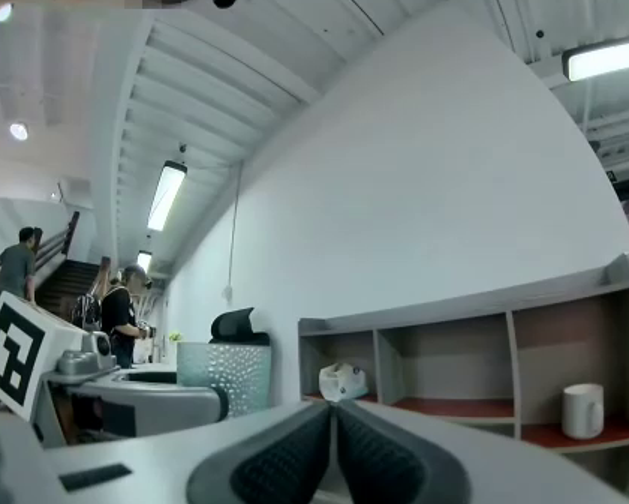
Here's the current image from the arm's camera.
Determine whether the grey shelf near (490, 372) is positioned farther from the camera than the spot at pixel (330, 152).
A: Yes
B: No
B
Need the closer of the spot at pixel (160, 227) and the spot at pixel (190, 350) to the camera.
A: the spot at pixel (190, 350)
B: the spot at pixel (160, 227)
A
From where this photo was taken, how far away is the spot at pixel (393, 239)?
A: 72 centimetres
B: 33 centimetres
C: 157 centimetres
A
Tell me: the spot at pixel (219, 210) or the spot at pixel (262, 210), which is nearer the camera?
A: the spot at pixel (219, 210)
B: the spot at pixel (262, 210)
B
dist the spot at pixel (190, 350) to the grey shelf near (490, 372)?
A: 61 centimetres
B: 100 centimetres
A
